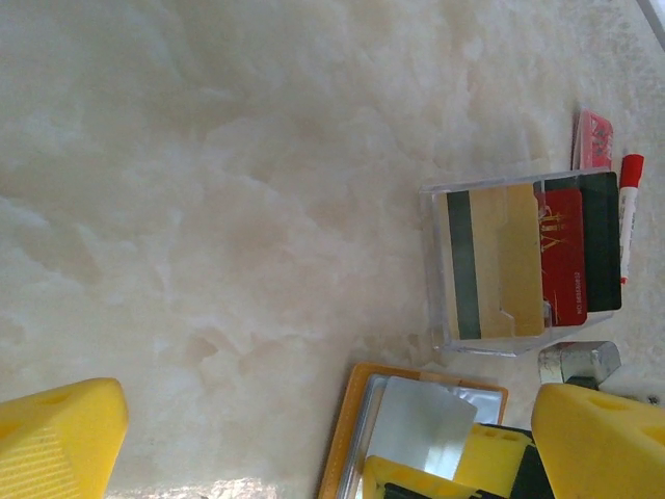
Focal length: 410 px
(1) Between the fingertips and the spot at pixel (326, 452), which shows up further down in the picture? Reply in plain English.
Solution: The spot at pixel (326, 452) is further down in the picture.
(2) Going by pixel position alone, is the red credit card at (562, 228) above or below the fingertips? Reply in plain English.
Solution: The red credit card at (562, 228) appears above the fingertips in the photo.
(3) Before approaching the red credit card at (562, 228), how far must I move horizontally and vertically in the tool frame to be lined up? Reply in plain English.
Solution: To center the red credit card at (562, 228) on the tool axis, the gripper moves 14.6 centimetres right and 2.5 centimetres down.
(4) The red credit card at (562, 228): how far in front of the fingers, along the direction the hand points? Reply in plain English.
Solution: Moving straight along its axis, the tool tip reaches the level of the red credit card at (562, 228) after 16.6 centimetres.
